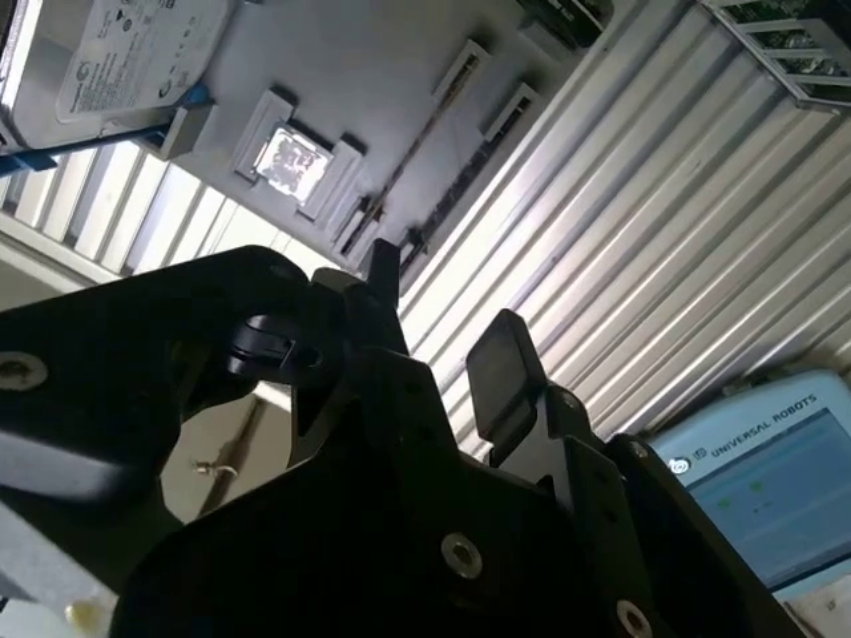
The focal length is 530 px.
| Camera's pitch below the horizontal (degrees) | 62 |
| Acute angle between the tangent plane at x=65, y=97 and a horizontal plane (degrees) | 86 |
